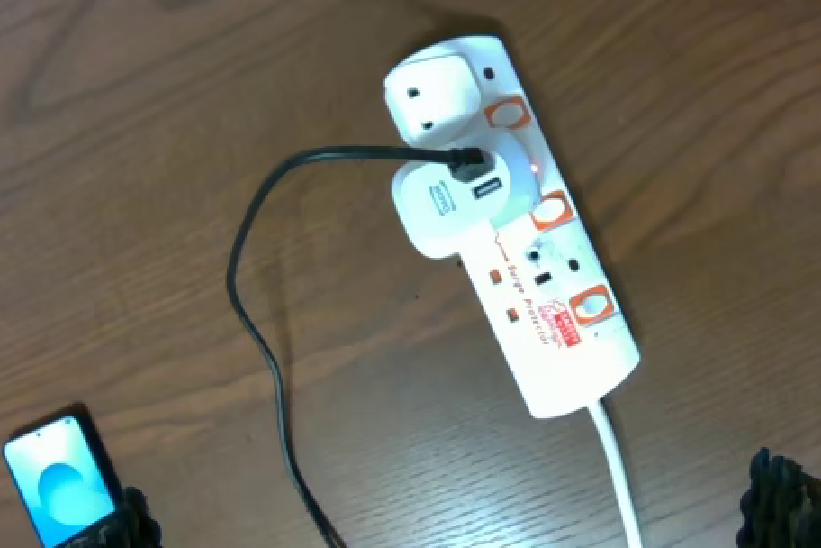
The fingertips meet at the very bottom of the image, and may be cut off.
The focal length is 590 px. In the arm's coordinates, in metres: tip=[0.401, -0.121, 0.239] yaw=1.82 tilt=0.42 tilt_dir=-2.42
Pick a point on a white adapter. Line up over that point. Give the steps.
White adapter: pixel (497, 219)
Going straight down, the gripper lands at: (518, 365)
Error right in the picture ≈ -0.009 m
Error up in the picture ≈ 0.074 m
Picture right, in the arm's axes = (cos(yaw), sin(yaw)) = (cos(1.82), sin(1.82)) = (-0.247, 0.969)
Picture up, in the arm's axes = (-sin(yaw), cos(yaw)) = (-0.969, -0.247)
Move = error right · picture right + error up · picture up = -0.009 · (-0.247, 0.969) + 0.074 · (-0.969, -0.247) = (-0.069, -0.027) m
Target = tip + move = (0.401, -0.121) + (-0.069, -0.027) = (0.332, -0.148) m
Length of the move = √((-0.069)² + (-0.027)²) = 0.074 m
Already lined up (within 0.02 m)? 0.074 ≥ 0.02, so no
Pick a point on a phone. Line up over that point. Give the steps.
Phone: pixel (56, 460)
Going straight down, the gripper lands at: (518, 365)
Error right in the picture ≈ -0.319 m
Error up in the picture ≈ -0.081 m
Picture right, in the arm's axes = (cos(yaw), sin(yaw)) = (cos(1.82), sin(1.82)) = (-0.247, 0.969)
Picture up, in the arm's axes = (-sin(yaw), cos(yaw)) = (-0.969, -0.247)
Move = error right · picture right + error up · picture up = -0.319 · (-0.247, 0.969) + (-0.081) · (-0.969, -0.247) = (0.157, -0.289) m
Target = tip + move = (0.401, -0.121) + (0.157, -0.289) = (0.558, -0.410) m
Length of the move = √(0.157² + (-0.289)²) = 0.329 m
Already lined up (within 0.02 m)? 0.329 ≥ 0.02, so no
